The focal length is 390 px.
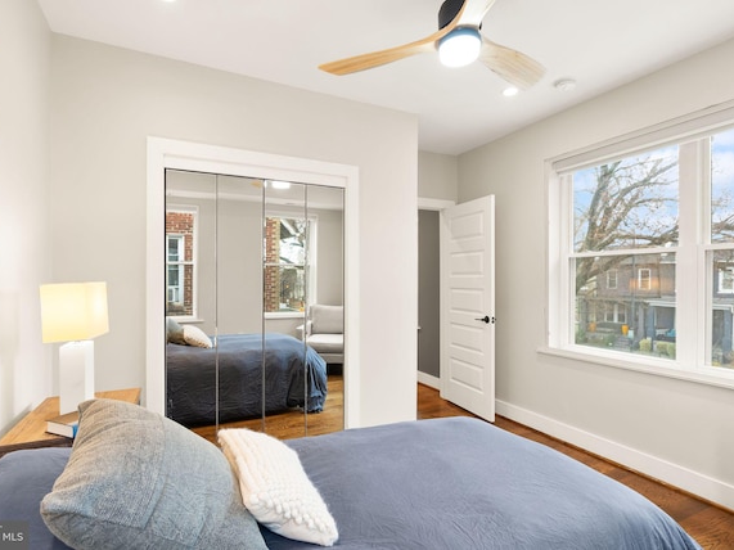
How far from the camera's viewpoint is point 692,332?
8.51ft

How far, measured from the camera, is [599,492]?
48.7 inches

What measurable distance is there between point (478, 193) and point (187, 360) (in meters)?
3.22

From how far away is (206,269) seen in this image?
97.8 inches

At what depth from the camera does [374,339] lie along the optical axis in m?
3.05

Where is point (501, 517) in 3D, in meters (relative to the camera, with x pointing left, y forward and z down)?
(-0.38, 1.10, 0.68)

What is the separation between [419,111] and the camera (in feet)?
10.5

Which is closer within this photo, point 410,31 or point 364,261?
point 410,31

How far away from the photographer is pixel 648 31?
87.4 inches

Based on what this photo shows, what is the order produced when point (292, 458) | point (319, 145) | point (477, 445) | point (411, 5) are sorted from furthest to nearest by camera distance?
1. point (319, 145)
2. point (411, 5)
3. point (477, 445)
4. point (292, 458)

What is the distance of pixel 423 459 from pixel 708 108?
269 cm

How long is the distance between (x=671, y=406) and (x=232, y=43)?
358 cm

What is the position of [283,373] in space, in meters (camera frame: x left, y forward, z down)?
(0.61, 2.78, 0.71)

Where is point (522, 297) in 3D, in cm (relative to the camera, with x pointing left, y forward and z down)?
(-144, 366, 21)

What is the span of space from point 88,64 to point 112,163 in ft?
1.90

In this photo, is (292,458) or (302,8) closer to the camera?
(292,458)

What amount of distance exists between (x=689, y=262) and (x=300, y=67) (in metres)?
2.85

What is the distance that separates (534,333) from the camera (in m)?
3.55

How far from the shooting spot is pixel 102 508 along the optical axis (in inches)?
26.3

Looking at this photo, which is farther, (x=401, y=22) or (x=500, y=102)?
(x=500, y=102)

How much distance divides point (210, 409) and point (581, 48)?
10.6ft

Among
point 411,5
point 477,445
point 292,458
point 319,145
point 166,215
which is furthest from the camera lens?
point 319,145

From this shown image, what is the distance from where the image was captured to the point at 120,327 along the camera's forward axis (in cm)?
226
